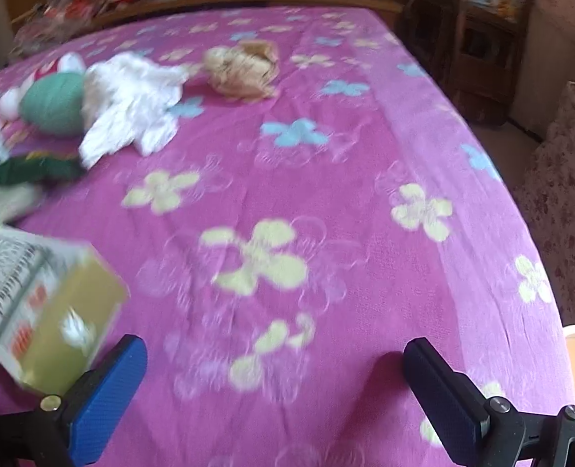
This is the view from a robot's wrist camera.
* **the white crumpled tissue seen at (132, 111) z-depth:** 16.1 centimeters.
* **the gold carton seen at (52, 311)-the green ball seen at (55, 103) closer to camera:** The gold carton.
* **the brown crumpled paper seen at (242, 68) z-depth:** 20.4 centimeters.
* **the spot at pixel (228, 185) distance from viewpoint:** 16.3 centimeters.
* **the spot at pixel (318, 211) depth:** 15.4 centimeters.
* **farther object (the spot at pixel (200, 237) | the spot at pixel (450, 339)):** The spot at pixel (200, 237).
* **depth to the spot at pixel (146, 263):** 13.1 centimeters.
